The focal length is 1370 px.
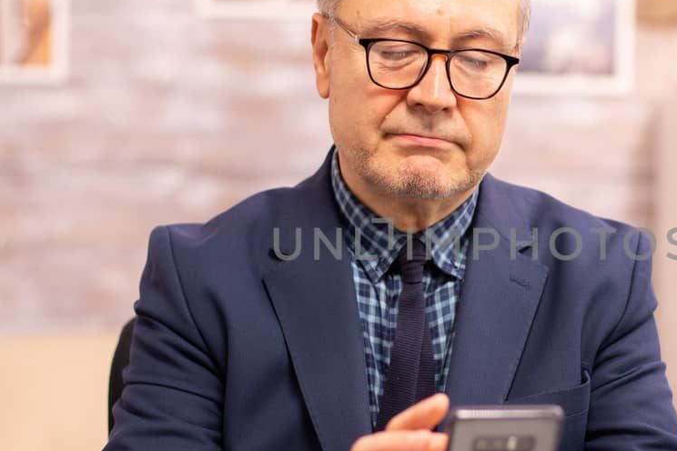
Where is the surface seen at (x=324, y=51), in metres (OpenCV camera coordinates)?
(-0.02, -0.20, 1.62)

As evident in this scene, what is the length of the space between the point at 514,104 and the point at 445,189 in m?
2.42

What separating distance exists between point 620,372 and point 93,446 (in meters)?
2.13

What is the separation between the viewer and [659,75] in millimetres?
3920

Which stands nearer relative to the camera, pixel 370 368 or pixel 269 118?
pixel 370 368

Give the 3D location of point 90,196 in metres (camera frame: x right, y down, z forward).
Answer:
(-0.67, -0.08, 3.81)

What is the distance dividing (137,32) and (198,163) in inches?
15.4

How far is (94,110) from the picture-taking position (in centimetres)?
381

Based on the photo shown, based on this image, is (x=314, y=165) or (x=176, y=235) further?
(x=314, y=165)

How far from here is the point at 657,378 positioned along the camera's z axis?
148cm

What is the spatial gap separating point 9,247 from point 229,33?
32.7 inches

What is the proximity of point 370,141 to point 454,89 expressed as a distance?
11 cm

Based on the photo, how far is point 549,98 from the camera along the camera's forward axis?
12.7ft

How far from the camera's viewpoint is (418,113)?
149 centimetres

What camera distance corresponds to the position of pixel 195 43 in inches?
150

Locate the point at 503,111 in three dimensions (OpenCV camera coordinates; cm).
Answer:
(18, -13, 152)

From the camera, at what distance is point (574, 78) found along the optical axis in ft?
12.7

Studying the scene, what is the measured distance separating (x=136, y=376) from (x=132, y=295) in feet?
7.86

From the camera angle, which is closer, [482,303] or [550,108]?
[482,303]

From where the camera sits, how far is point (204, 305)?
1.46 metres

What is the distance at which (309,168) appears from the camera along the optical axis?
150 inches
